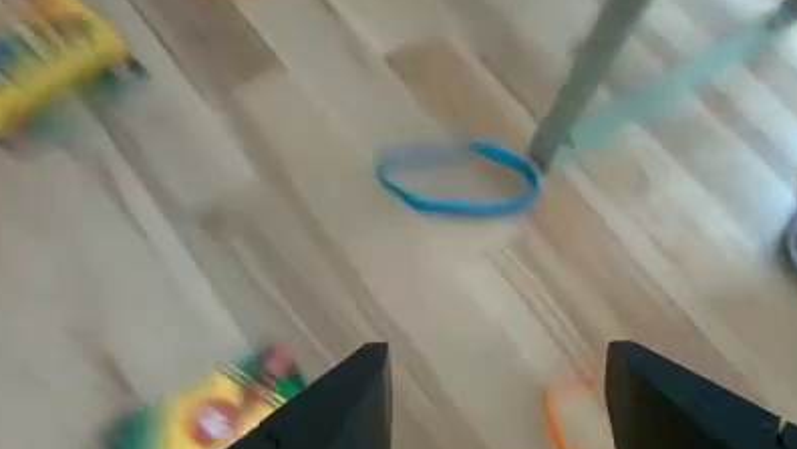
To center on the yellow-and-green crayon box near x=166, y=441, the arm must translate left.
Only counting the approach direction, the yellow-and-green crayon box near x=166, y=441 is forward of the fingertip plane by 9.7 cm.
